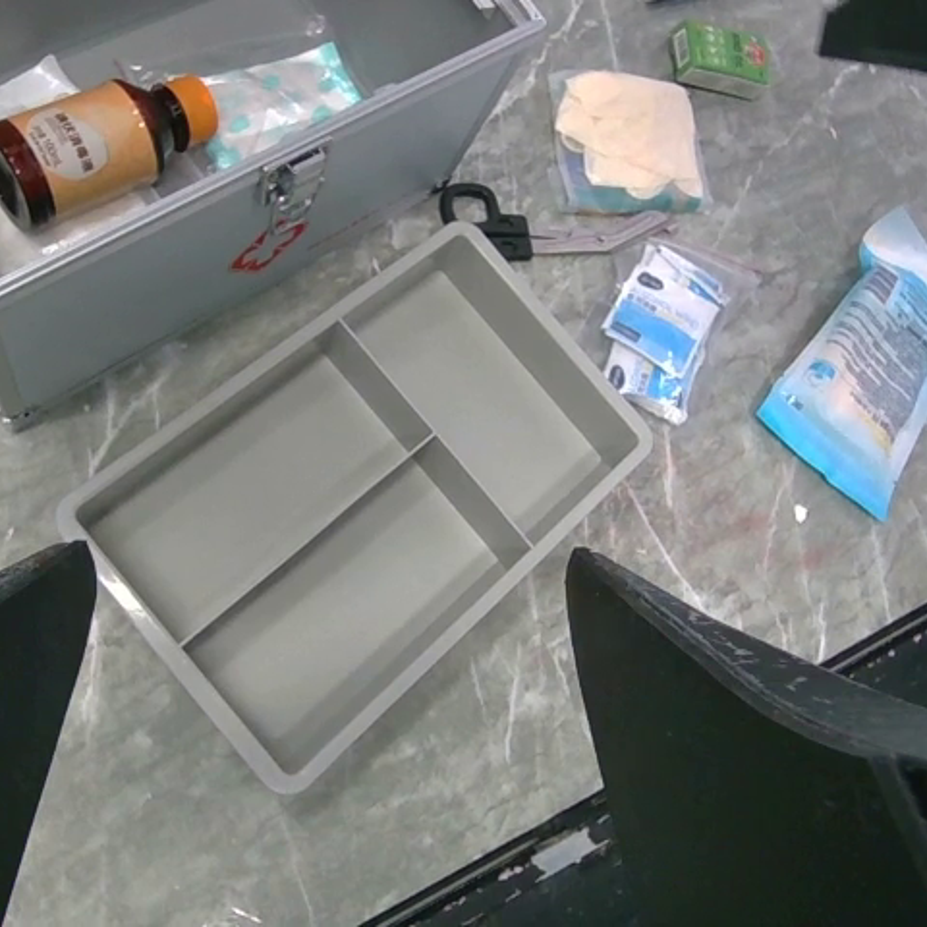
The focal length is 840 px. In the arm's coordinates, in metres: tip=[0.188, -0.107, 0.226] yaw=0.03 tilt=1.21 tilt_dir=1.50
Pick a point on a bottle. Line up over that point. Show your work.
Bottle: pixel (64, 155)
Going straight down, the gripper lands at: (209, 663)
Gap right in the image ≈ -0.075 m
Gap up in the image ≈ 0.190 m
Image right, in the arm's axes = (cos(yaw), sin(yaw)) = (cos(0.03), sin(0.03)) = (1.000, 0.030)
Image up, in the arm's axes = (-sin(yaw), cos(yaw)) = (-0.030, 1.000)
Move = gap right · image right + gap up · image up = -0.075 · (1.000, 0.030) + 0.190 · (-0.030, 1.000) = (-0.081, 0.188) m
New position = tip + move = (0.188, -0.107) + (-0.081, 0.188) = (0.107, 0.081) m
Distance to move = √((-0.081)² + 0.188²) = 0.205 m
Lined up before the move (within 0.02 m)? 0.205 ≥ 0.02, so no
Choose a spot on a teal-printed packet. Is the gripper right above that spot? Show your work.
Teal-printed packet: pixel (854, 394)
Going straight down, the gripper lands at: (209, 663)
Gap right in the image ≈ 0.347 m
Gap up in the image ≈ 0.156 m
Image right, in the arm's axes = (cos(yaw), sin(yaw)) = (cos(0.03), sin(0.03)) = (1.000, 0.030)
Image up, in the arm's axes = (-sin(yaw), cos(yaw)) = (-0.030, 1.000)
Move = gap right · image right + gap up · image up = 0.347 · (1.000, 0.030) + 0.156 · (-0.030, 1.000) = (0.342, 0.166) m
New position = tip + move = (0.188, -0.107) + (0.342, 0.166) = (0.530, 0.059) m
Distance to move = √(0.342² + 0.166²) = 0.380 m
Lined up (within 0.02 m)? 0.380 ≥ 0.02, so no
